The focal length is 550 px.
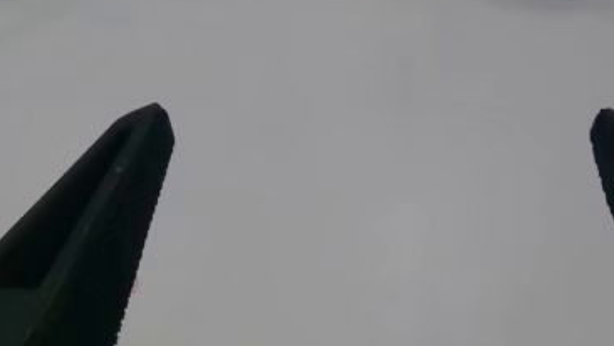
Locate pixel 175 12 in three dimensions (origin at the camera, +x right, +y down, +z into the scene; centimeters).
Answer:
(-10.1, -12.3, 42.0)

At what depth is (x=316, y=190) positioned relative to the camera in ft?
0.967

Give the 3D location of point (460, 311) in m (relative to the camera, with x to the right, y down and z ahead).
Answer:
(0.070, 0.062, 0.244)

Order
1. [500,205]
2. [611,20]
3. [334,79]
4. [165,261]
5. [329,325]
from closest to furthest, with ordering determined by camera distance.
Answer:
1. [329,325]
2. [165,261]
3. [500,205]
4. [334,79]
5. [611,20]

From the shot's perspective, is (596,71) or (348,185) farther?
(596,71)

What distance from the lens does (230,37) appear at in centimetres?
39.8

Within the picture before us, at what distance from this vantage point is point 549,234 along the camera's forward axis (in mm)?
275

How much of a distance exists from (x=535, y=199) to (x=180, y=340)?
19.5 cm

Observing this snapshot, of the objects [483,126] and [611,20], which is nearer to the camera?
[483,126]

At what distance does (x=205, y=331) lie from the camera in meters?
0.237

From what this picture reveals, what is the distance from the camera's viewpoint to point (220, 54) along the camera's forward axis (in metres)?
0.383

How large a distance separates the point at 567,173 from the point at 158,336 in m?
0.234

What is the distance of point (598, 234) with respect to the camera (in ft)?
0.900

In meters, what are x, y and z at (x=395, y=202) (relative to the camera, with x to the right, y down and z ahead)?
(0.047, 0.015, 0.289)

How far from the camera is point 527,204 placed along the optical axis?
28.9cm

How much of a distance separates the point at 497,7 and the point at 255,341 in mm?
342

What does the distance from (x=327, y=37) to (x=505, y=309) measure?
237 millimetres

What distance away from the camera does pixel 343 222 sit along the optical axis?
280 millimetres

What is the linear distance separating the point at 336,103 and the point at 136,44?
0.501 ft

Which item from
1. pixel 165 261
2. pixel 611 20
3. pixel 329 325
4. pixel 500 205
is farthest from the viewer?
pixel 611 20

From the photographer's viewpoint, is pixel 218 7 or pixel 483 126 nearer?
pixel 483 126

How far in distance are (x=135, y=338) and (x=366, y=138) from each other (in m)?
0.166

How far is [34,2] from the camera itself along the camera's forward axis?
42.7cm
